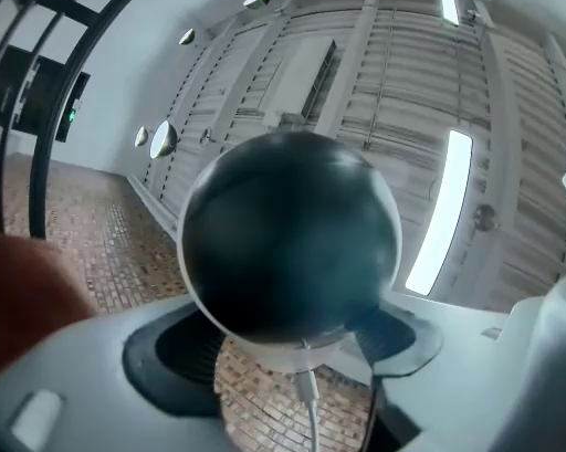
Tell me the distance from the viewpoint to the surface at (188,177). 315.2 cm
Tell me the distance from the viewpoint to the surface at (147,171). 448.8 cm
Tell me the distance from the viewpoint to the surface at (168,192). 355.9 cm
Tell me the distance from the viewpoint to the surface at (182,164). 330.3 cm
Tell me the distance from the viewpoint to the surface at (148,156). 432.9 cm
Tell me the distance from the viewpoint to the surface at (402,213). 143.2 cm
